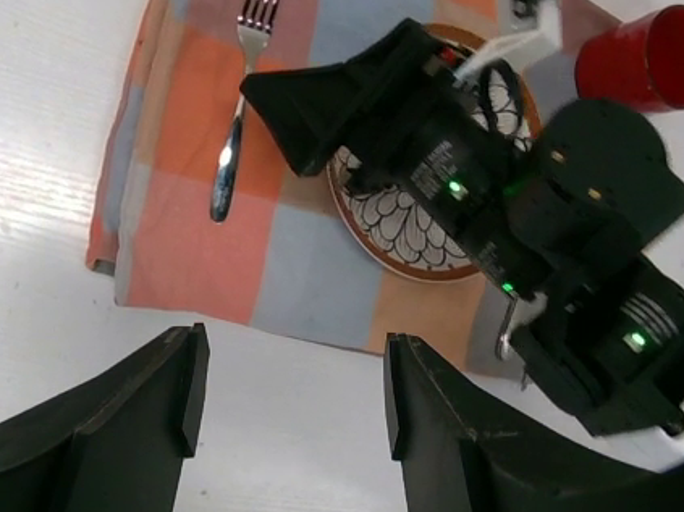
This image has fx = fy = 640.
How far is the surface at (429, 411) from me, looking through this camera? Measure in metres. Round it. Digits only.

0.10

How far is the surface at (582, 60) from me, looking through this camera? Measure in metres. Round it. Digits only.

0.61

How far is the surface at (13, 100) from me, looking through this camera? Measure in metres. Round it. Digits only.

0.41

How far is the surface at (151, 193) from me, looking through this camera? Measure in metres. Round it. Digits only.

0.44

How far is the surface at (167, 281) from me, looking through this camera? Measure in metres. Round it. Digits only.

0.45

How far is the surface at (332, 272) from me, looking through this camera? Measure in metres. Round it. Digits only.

0.51

